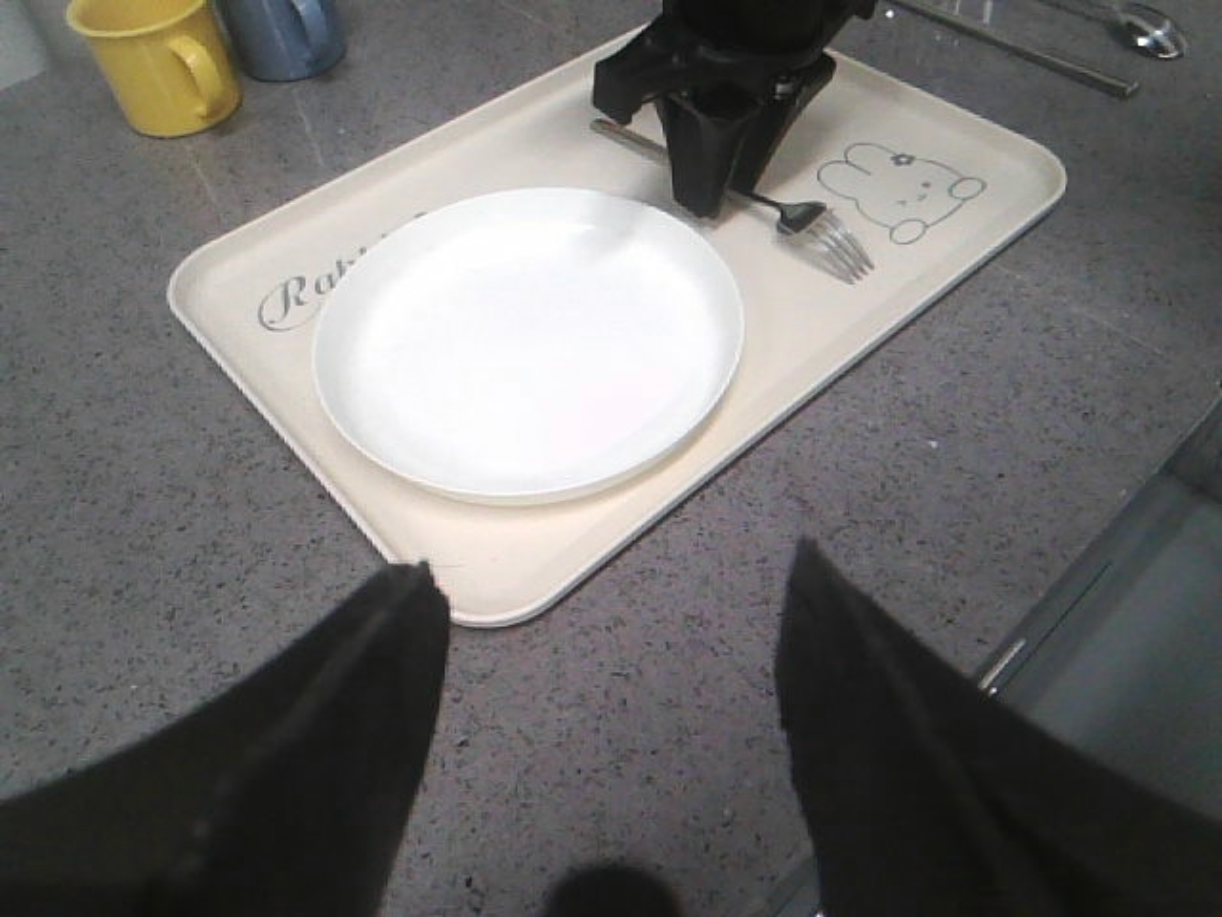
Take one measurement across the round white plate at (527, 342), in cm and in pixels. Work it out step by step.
Real size ~ 18.0 cm
Opposite edges: (316, 344), (739, 344)
Size in the image = 739 - 316 = 423 px
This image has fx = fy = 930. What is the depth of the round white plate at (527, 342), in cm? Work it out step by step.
Depth = focal length * real size / size in the image = 930 * 18.0 / 423 = 39.6 cm
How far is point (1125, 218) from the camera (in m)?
0.45
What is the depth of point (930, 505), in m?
0.35
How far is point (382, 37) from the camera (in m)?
0.61
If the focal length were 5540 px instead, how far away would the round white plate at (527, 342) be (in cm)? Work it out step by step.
Depth = focal length * real size / size in the image = 5540 * 18.0 / 423 = 235.7 cm
